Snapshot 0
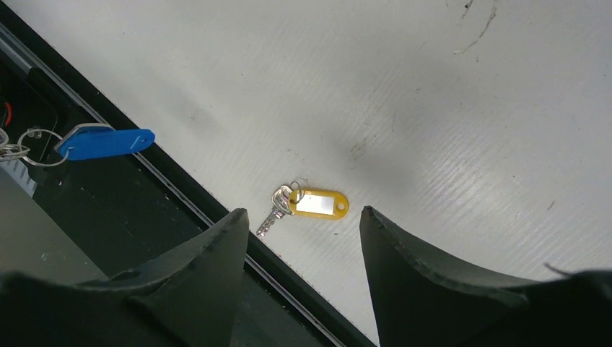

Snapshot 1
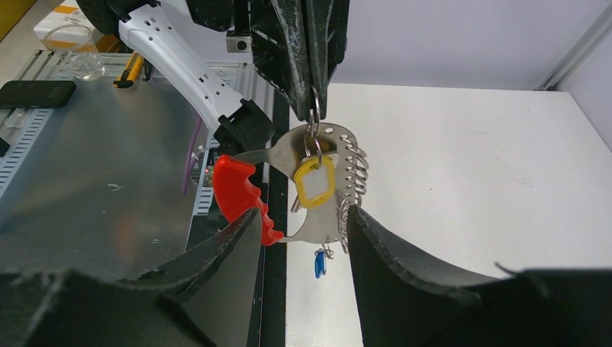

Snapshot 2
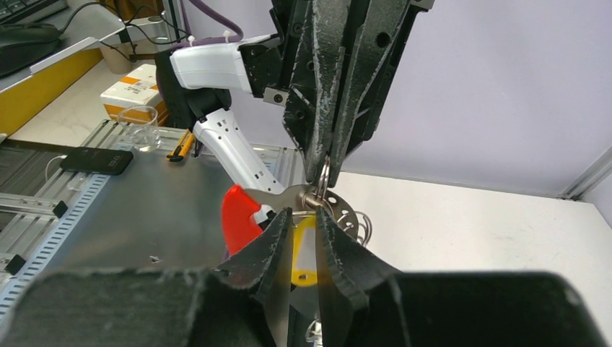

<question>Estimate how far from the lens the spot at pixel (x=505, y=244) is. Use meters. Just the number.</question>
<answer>0.684</answer>
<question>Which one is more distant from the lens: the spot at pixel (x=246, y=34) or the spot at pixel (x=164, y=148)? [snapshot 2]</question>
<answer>spot at pixel (x=164, y=148)</answer>
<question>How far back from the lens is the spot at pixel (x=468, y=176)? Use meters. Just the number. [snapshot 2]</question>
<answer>0.826</answer>
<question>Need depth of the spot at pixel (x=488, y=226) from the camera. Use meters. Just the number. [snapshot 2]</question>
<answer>0.713</answer>
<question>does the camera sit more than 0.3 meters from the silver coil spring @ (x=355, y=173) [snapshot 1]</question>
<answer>No.</answer>
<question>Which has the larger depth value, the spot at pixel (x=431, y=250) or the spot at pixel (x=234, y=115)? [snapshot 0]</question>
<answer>spot at pixel (x=234, y=115)</answer>
